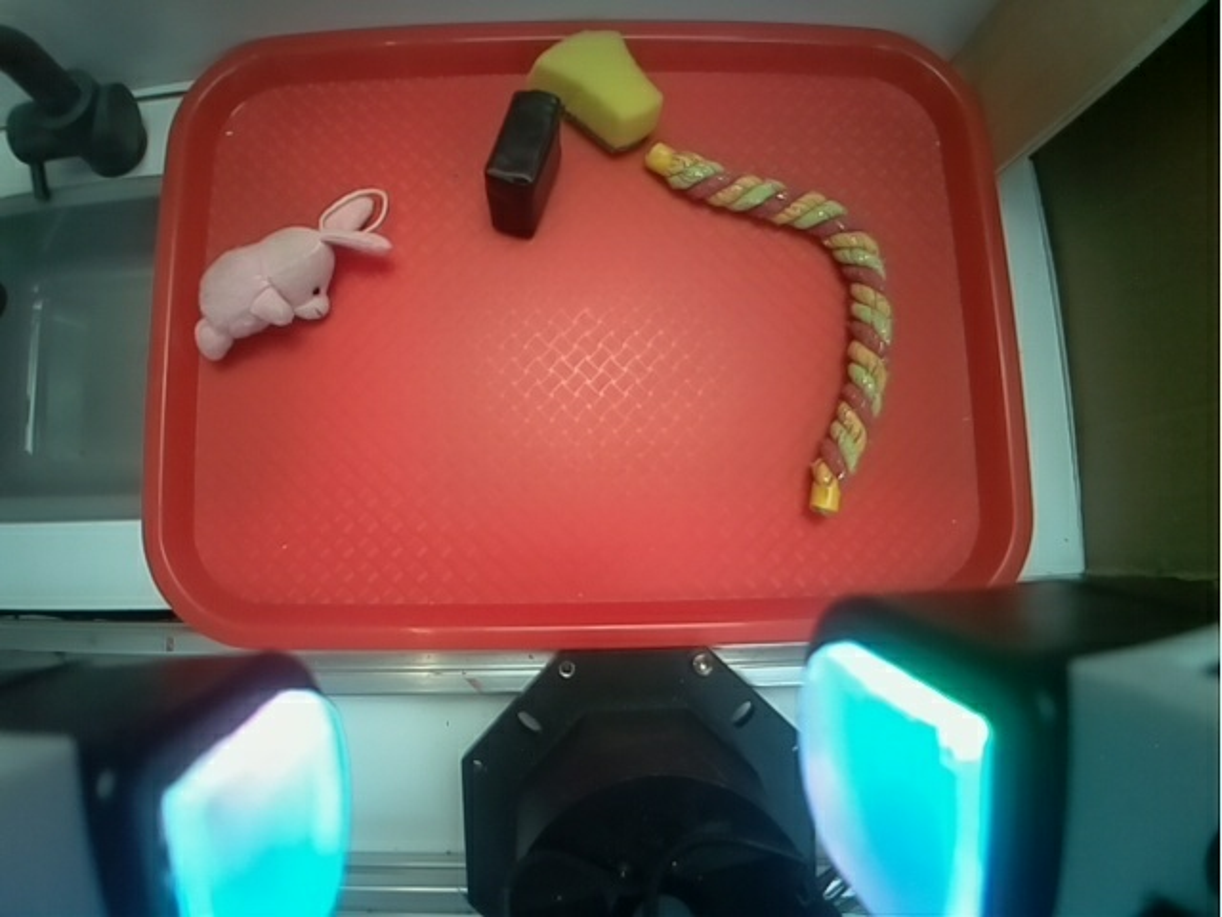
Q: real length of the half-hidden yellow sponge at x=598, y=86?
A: 5.9 cm
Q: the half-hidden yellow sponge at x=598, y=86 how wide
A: 3.9 cm
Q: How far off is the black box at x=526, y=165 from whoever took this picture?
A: 25.9 cm
